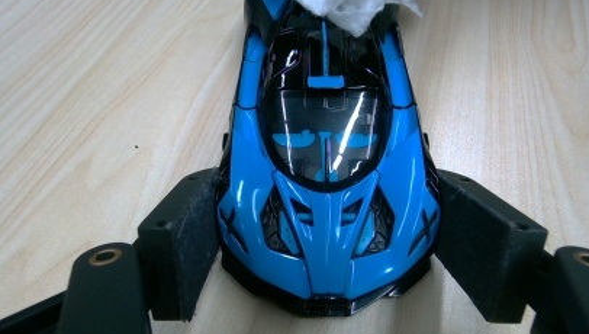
(1) Quick one: depth of pixel (13, 79), in millimeters? No need to be exact.
Solution: Its depth is about 155 mm.
(2) Camera-to-pixel (301, 37) range, in millimeters? No need to be exact.
Solution: Approximately 99 mm.
(3) Checking: how far is pixel (305, 166) from my camera right now, in millimeters? No need to be exact.
Solution: 86 mm.
(4) From this vantage point, how far off is the toy car seen at (328, 176), in millimeters? No need to be exact.
Solution: It's about 84 mm away.
(5) what is distance of pixel (393, 79) to the camera
(in millimeters) No need to be exact.
Solution: Pixel (393, 79) sits about 97 mm away.
(6) Find the depth of pixel (367, 53). (in millimeters) No need to be exact.
Solution: Maybe 99 mm.
(7) Depth of pixel (54, 179) from the viewer, in millimeters? No need to be exact.
Solution: I'd estimate 126 mm.
